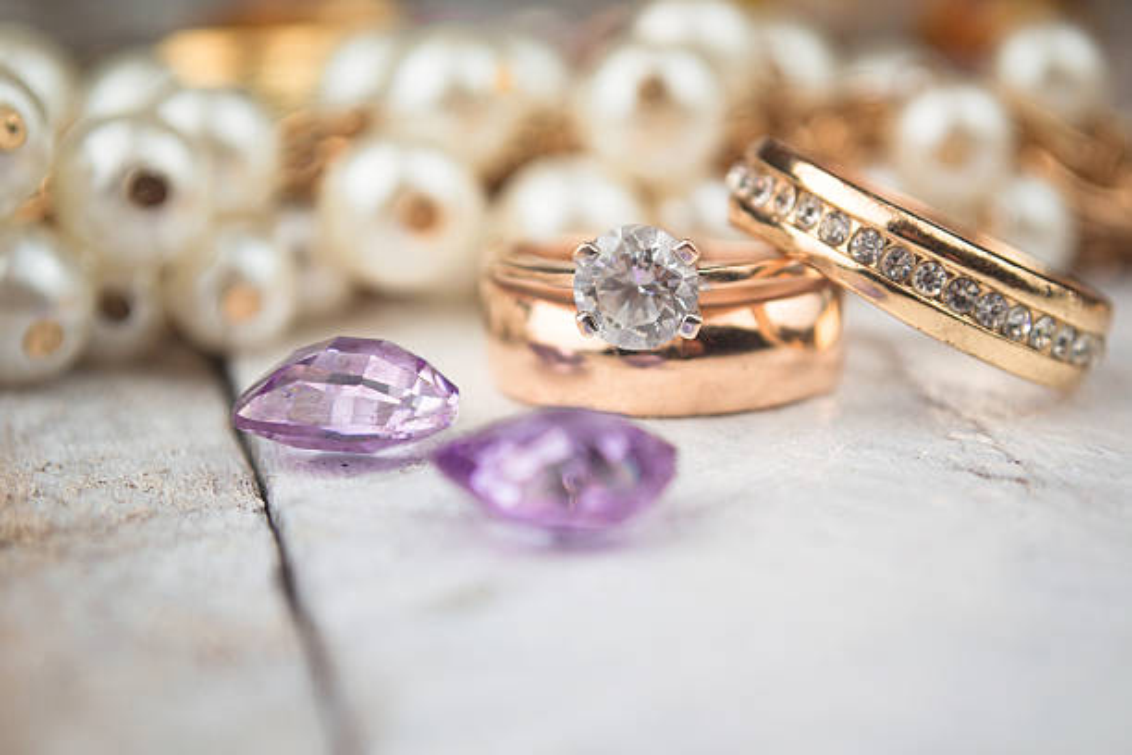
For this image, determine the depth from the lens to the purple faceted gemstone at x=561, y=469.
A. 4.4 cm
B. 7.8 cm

B.

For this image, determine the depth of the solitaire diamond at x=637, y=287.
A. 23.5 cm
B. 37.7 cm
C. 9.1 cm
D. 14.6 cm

C.

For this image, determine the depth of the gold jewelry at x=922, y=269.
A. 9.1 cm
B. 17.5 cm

A.

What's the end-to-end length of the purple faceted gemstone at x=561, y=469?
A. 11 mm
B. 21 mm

A.

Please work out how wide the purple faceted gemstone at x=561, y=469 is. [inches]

0.2 in

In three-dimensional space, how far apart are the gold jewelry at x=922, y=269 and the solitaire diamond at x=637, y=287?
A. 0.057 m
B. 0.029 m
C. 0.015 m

C.

